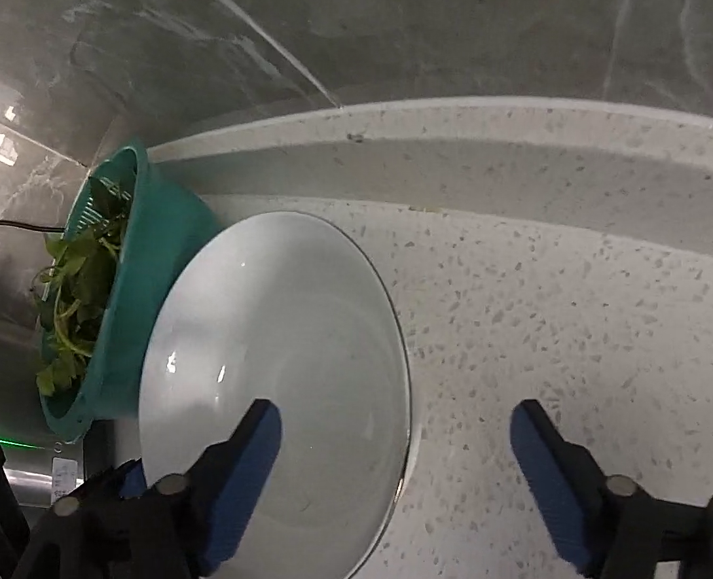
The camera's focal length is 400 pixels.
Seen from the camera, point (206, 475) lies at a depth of 78 millimeters.
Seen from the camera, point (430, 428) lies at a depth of 154 millimeters.
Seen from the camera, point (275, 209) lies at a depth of 248 millimeters.
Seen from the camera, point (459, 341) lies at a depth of 157 millimeters.
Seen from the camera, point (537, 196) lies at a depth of 133 millimeters.
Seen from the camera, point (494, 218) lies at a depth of 162 millimeters.
